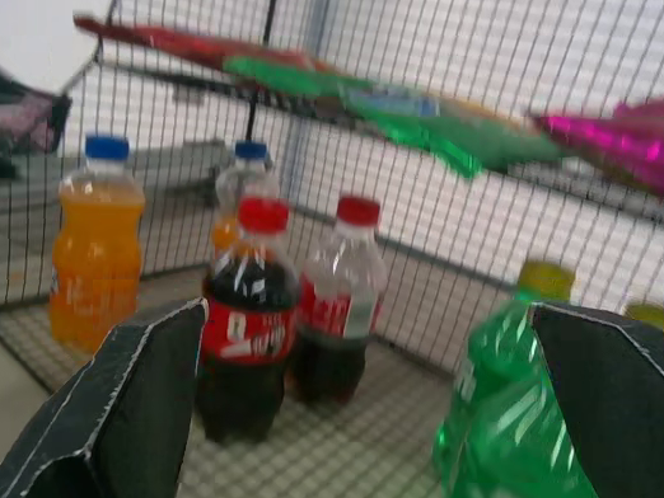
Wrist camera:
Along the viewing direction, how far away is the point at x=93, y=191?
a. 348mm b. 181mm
a.
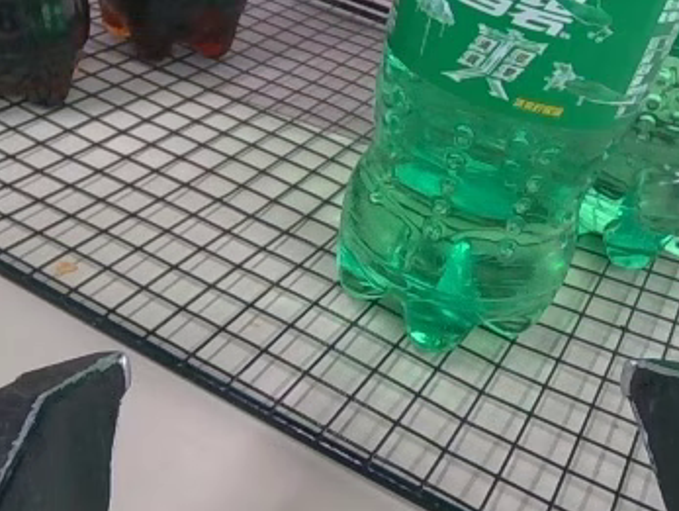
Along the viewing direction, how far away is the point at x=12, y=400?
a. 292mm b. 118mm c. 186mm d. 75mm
d.
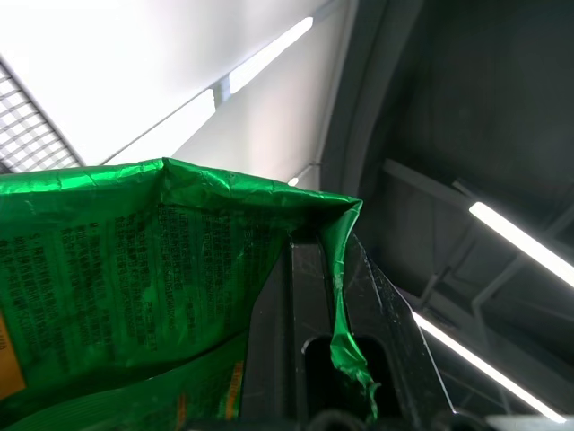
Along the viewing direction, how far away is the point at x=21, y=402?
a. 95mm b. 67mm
a.
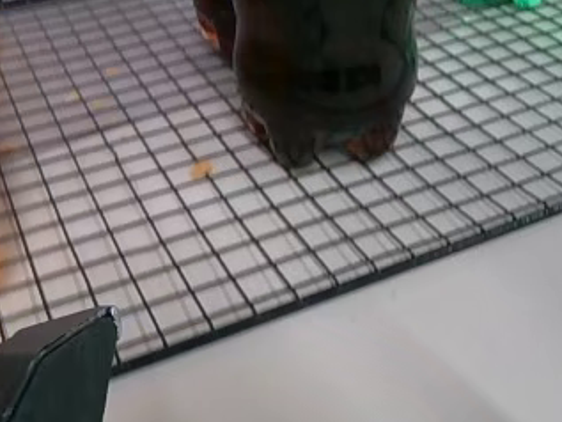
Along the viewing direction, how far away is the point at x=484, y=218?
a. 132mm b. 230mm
b.
